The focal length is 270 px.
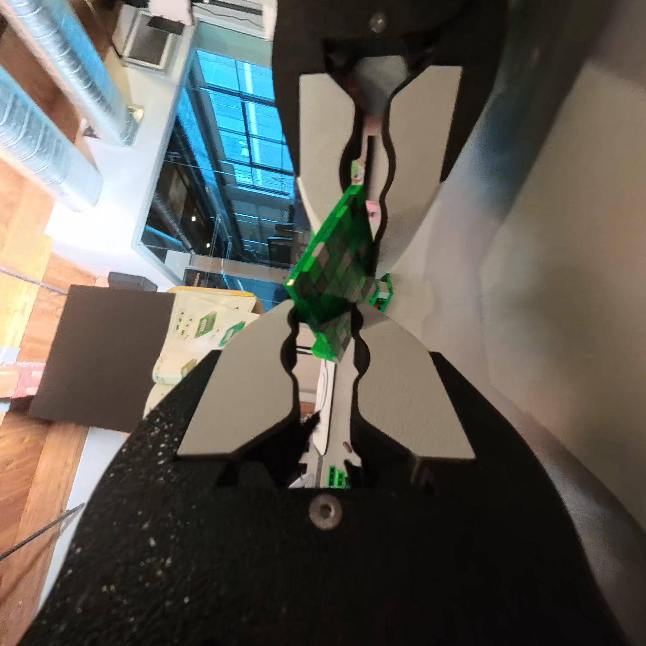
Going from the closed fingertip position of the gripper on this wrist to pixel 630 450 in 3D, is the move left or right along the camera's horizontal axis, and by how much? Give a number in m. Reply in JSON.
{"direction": "right", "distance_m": 0.083}

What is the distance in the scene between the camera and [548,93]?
11.7 cm

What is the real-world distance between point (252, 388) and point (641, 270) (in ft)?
0.38

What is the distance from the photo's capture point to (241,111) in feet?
14.43

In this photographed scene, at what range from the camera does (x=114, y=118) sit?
8.473 feet

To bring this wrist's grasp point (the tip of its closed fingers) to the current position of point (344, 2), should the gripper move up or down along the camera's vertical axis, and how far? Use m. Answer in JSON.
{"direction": "up", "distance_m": 0.114}

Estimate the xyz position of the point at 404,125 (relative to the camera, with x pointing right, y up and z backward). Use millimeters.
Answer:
(35, 86, -117)

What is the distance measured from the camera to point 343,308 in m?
0.13

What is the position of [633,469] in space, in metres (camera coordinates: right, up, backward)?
(0.082, -0.039, -0.072)

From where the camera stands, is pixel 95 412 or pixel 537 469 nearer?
pixel 537 469

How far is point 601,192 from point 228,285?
4832mm

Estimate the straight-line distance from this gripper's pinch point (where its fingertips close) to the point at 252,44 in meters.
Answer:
4.90

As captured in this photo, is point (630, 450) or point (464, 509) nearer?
point (464, 509)

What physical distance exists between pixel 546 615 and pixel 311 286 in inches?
3.76

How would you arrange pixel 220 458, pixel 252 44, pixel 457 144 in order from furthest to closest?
pixel 252 44 → pixel 457 144 → pixel 220 458

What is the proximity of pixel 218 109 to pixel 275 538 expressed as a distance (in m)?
5.79

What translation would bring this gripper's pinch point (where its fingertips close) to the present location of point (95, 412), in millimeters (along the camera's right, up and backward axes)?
(-455, -188, -396)

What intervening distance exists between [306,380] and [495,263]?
3988mm

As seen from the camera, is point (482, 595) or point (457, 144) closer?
point (482, 595)

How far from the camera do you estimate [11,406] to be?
9.043ft

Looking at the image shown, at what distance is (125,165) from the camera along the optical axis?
9.108ft

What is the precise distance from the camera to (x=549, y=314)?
102mm

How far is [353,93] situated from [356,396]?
0.15m

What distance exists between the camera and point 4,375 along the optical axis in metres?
2.07

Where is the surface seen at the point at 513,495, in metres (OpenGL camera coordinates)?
(0.039, -0.035, -0.056)

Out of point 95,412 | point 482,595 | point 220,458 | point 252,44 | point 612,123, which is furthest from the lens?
point 252,44

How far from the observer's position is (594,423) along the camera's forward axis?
0.270ft
